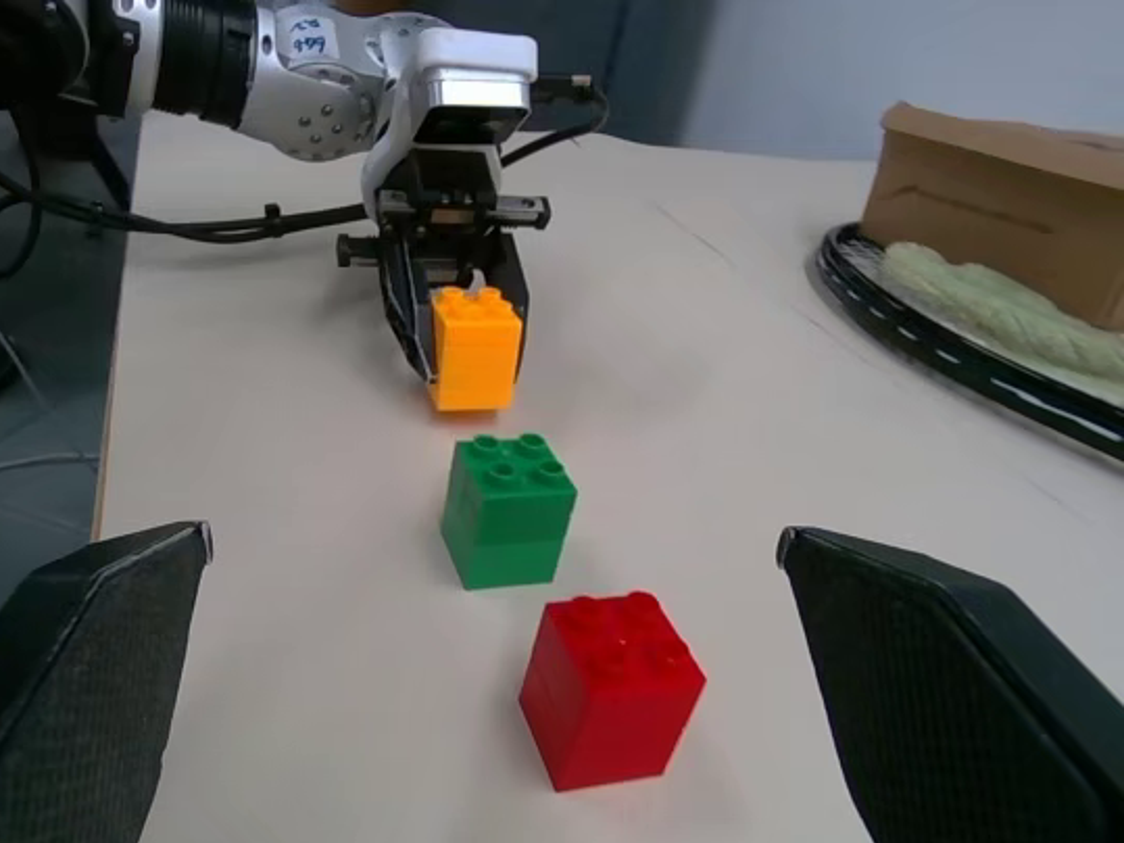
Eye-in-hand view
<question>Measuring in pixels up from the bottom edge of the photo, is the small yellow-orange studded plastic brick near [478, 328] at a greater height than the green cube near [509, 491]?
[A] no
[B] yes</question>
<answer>B</answer>
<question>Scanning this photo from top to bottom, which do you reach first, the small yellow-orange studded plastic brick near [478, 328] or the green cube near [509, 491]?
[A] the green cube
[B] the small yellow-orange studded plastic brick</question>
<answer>B</answer>
